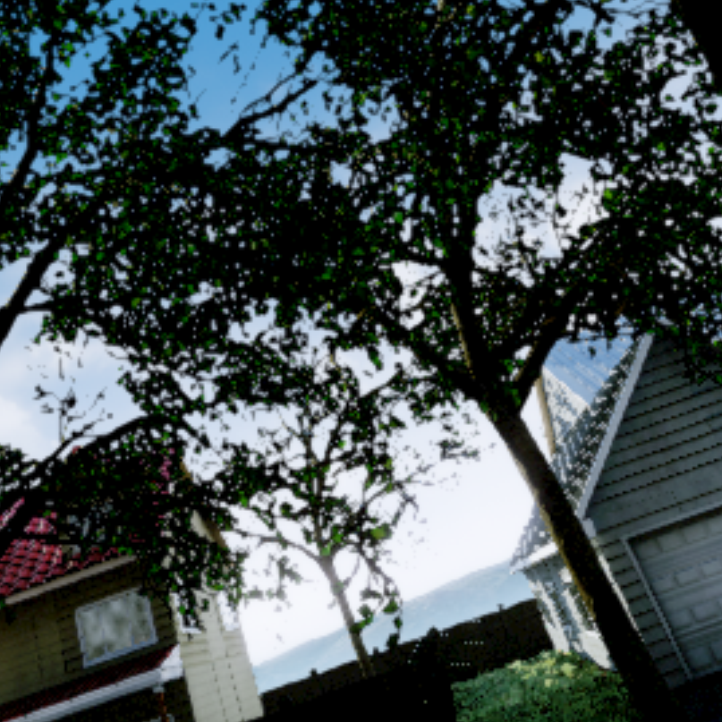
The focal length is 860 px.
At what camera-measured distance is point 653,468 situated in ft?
61.8

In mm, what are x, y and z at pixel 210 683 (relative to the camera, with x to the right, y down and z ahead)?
(-4330, 8308, 25654)

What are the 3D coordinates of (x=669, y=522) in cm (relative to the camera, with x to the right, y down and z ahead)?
(579, 274, 1857)

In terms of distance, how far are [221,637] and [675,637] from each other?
1463 centimetres

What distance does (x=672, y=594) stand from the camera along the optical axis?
60.4 ft

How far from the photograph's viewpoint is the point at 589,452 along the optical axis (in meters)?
20.6

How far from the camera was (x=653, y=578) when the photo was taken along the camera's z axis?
18499 millimetres

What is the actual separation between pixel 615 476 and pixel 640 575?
1.80m

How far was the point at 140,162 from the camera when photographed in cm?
1201

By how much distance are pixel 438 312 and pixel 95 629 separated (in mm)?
17216

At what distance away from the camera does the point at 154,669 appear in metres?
21.6

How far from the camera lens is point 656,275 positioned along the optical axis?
38.7ft

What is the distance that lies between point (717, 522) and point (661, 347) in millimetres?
3429

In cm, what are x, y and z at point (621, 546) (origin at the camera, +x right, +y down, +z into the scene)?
(485, 321, 1855)

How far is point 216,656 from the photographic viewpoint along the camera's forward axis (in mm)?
27070

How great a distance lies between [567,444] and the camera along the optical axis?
30.6 m
